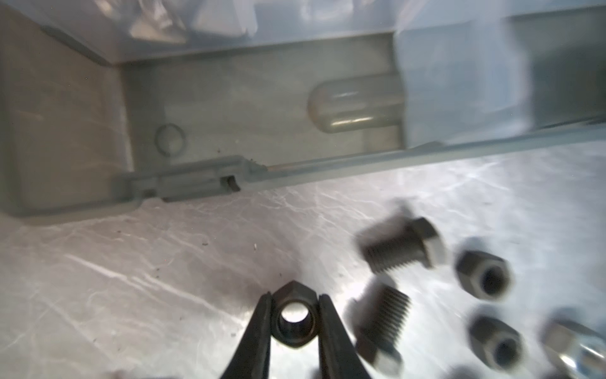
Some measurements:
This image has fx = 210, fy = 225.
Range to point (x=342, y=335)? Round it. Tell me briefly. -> Depth: 6 centimeters.
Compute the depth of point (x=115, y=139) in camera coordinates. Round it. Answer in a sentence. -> It's 11 centimeters away.
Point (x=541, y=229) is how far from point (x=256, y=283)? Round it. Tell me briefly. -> About 16 centimeters, straight-line.
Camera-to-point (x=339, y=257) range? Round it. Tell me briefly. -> About 11 centimeters from the camera.
